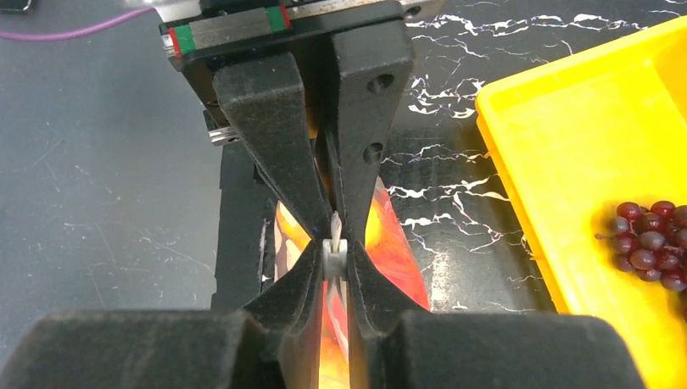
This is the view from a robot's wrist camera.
the spot at pixel (468, 229) z-depth:
17 inches
the spot at pixel (314, 294) → the spot at pixel (108, 263) length:
18 inches
deeper object, the spot at pixel (108, 263) vs the spot at pixel (314, 294):
the spot at pixel (108, 263)
